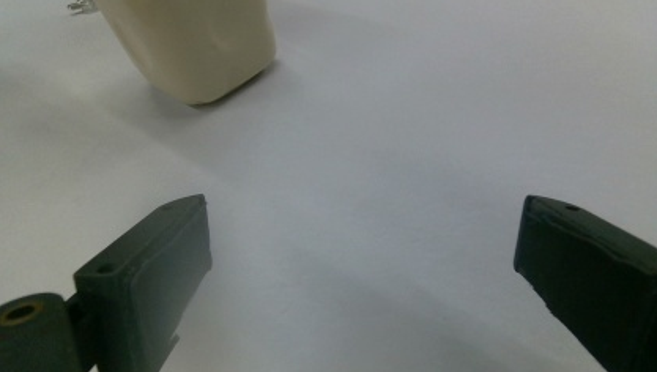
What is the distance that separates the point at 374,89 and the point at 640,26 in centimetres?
19.0

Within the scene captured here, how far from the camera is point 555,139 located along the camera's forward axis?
0.571 feet

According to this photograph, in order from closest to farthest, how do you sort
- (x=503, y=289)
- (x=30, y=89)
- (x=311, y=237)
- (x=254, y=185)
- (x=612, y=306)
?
(x=612, y=306) < (x=503, y=289) < (x=311, y=237) < (x=254, y=185) < (x=30, y=89)

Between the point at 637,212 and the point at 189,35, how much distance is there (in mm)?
230

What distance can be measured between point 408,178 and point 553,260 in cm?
9.7

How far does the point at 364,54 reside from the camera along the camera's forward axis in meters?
0.24

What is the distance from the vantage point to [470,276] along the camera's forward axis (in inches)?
5.28

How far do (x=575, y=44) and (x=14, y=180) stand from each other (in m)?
0.36

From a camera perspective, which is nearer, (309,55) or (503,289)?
(503,289)

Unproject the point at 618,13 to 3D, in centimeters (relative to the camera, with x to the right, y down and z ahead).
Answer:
(20.9, -12.4, 24.4)

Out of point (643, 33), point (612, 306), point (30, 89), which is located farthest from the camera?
point (30, 89)

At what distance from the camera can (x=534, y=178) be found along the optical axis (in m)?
0.16

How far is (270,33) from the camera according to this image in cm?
22.5

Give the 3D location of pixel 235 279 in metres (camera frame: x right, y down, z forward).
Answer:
(-0.039, 0.040, 0.145)

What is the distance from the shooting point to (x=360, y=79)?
0.23 meters

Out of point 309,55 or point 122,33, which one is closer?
point 122,33

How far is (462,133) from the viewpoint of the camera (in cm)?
18.4

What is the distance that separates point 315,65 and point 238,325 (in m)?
0.18

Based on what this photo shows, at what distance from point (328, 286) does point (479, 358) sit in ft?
0.20

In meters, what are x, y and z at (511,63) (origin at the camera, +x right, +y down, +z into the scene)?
(0.118, -0.079, 0.220)

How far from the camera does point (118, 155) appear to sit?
203 millimetres

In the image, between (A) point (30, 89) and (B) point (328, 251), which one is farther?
(A) point (30, 89)

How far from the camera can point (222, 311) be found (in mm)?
136
